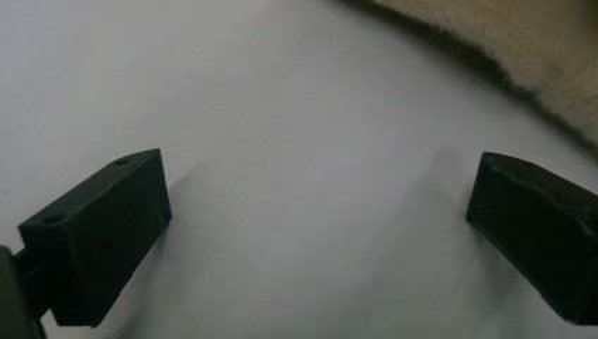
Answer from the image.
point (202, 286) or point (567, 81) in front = Point (202, 286).
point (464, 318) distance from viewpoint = 87 mm.
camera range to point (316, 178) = 102 mm.
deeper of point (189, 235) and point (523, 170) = Point (189, 235).
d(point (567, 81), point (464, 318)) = 92 mm.
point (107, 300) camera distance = 63 mm.
